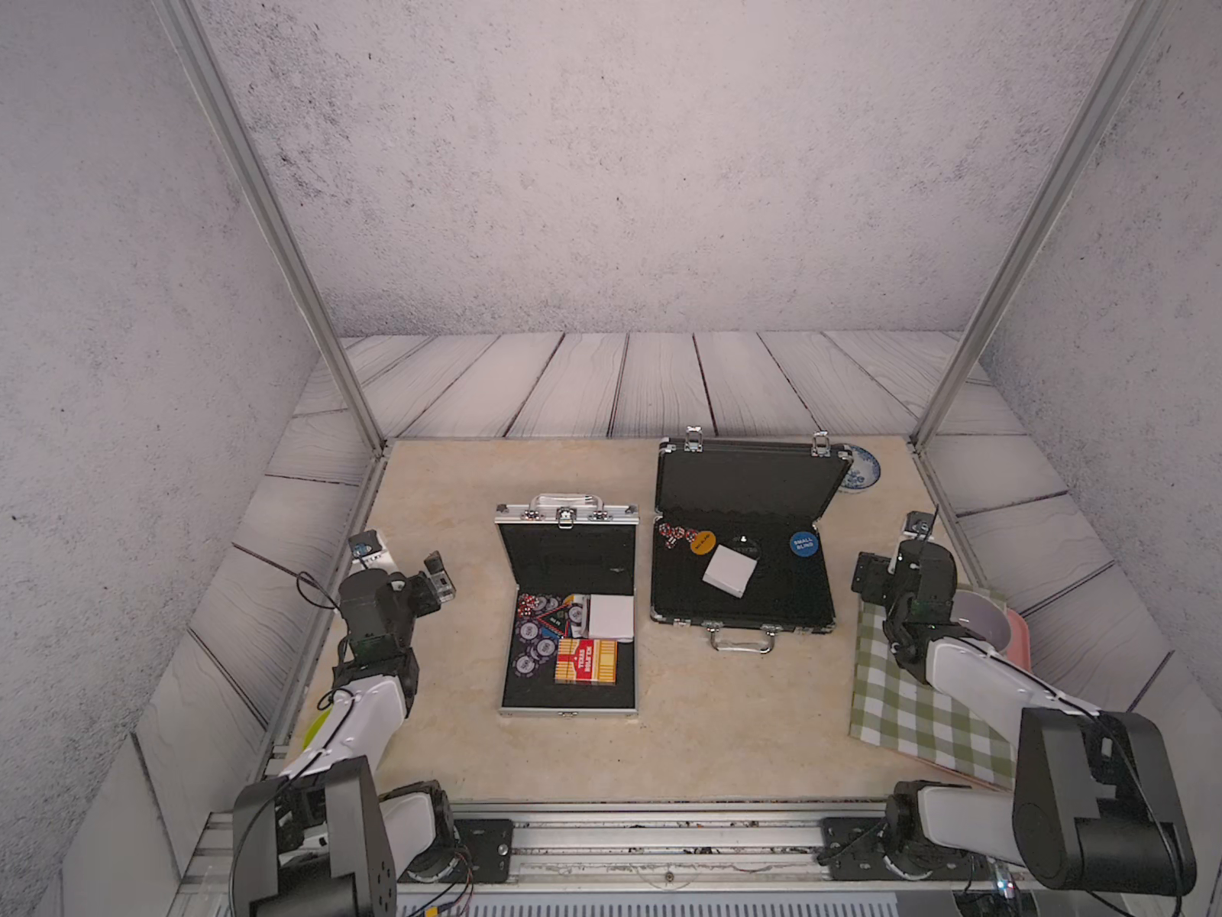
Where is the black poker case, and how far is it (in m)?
(728, 511), 1.045 m
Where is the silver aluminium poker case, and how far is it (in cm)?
(569, 594), 98.0 cm
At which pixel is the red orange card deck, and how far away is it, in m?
(577, 659), 0.885 m
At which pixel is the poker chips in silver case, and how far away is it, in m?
(542, 621), 0.932 m
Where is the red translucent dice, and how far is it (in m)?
(672, 534), 1.045 m
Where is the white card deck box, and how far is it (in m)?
(730, 571), 0.980 m
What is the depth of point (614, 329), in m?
1.075
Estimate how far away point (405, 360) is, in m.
1.123
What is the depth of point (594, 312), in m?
1.048
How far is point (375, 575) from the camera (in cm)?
69.4
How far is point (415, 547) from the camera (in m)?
1.061
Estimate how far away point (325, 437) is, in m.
1.083
